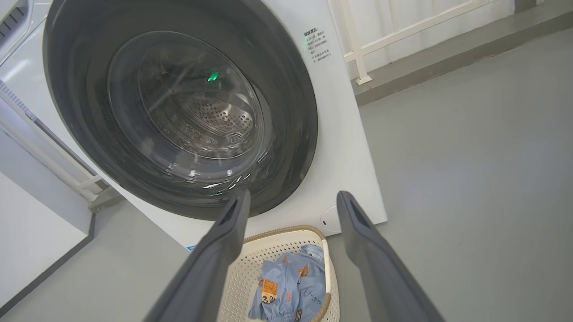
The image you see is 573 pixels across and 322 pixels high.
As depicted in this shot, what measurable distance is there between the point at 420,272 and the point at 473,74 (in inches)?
36.43

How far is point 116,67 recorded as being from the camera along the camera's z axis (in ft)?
1.191

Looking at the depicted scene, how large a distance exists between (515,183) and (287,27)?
0.620m

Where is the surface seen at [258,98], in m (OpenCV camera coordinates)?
(-0.045, -0.102, 0.373)

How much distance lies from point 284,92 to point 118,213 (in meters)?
1.492

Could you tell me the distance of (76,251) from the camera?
1.208m

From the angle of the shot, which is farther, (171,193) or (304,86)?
(171,193)

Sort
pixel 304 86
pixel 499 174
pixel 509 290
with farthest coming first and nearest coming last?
pixel 499 174, pixel 509 290, pixel 304 86

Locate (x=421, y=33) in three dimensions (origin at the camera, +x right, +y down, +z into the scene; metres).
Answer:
(0.695, -0.644, 1.117)

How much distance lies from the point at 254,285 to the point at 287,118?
460 mm

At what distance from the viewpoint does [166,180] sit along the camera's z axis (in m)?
0.474

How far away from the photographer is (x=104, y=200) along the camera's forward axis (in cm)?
145.6

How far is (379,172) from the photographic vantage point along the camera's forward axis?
0.710 metres

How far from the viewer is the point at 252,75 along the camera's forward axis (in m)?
0.337

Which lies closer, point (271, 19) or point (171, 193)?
point (271, 19)

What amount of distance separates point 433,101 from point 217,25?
0.913m

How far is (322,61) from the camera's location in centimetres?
34.0

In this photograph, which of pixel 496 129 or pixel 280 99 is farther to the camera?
pixel 496 129

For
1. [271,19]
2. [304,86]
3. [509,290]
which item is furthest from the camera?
[509,290]

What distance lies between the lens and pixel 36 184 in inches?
49.62

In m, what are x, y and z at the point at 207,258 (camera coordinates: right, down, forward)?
(-0.024, 0.030, 0.067)

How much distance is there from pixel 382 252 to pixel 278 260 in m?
0.483

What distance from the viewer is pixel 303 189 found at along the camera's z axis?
495 millimetres
